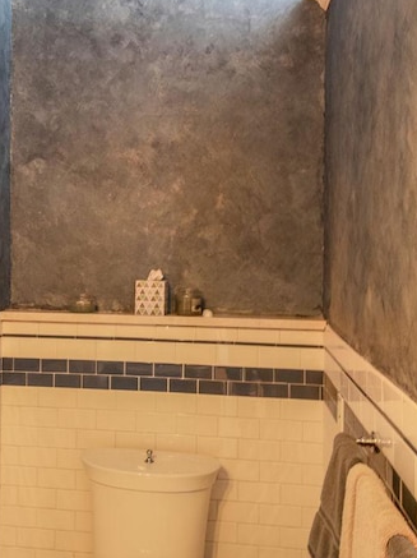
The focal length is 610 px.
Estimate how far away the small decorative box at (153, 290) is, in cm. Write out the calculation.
Endpoints: (151, 269), (151, 316)
Real size ≈ 16.9 cm
Apparent size = 316 − 269 = 47 px
Distance = focal length × real size ÷ apparent size = 610 × 16.9 ÷ 47 = 219.3 cm
